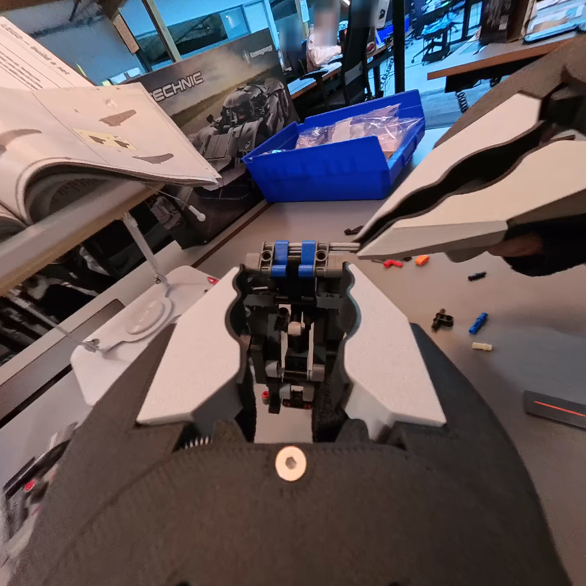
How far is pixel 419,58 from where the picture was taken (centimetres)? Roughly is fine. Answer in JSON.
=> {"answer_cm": 440}
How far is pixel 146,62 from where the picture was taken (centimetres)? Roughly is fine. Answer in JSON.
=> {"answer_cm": 497}
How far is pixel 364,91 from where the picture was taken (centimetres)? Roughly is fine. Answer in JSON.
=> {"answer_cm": 223}
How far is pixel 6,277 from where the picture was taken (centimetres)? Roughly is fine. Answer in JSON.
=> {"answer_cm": 22}
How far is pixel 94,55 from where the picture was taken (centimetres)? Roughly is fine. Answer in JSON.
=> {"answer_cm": 482}
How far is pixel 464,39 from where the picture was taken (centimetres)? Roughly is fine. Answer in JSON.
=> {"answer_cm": 419}
